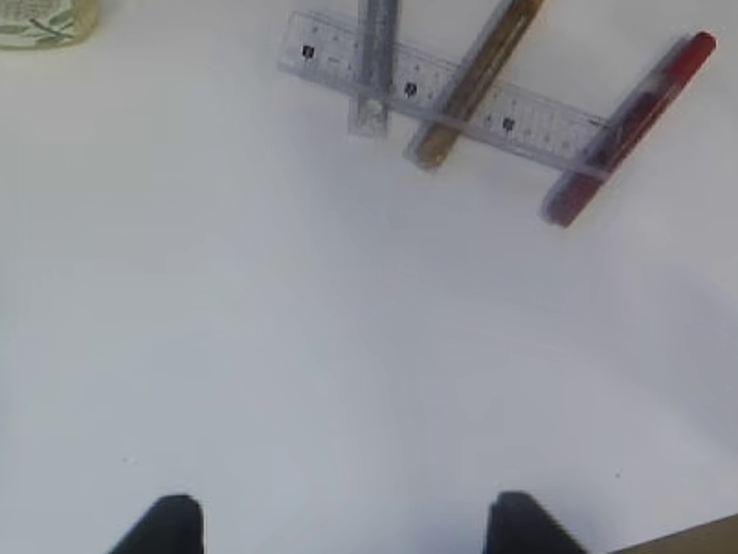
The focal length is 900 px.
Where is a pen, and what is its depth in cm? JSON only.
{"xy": [685, 59], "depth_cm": 45.5}
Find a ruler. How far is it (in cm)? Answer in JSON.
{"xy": [522, 123], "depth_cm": 42.9}
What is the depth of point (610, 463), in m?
0.436
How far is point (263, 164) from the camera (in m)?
0.412
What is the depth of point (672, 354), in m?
0.448
